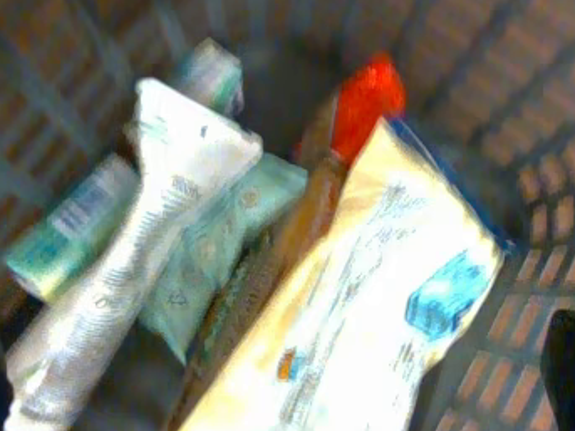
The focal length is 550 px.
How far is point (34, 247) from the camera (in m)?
0.269
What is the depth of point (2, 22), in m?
0.180
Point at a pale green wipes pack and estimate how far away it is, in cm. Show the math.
Location: (259, 198)
Endpoints: (158, 332), (279, 159)
Size in the image = √((279 − 158)² + (332 − 159)²) = 211 px
Actual size ≈ 11.7 cm
Distance = focal length × actual size ÷ size in the image = 550 × 11.7 ÷ 211 = 30.5 cm
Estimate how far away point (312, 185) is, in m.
0.289
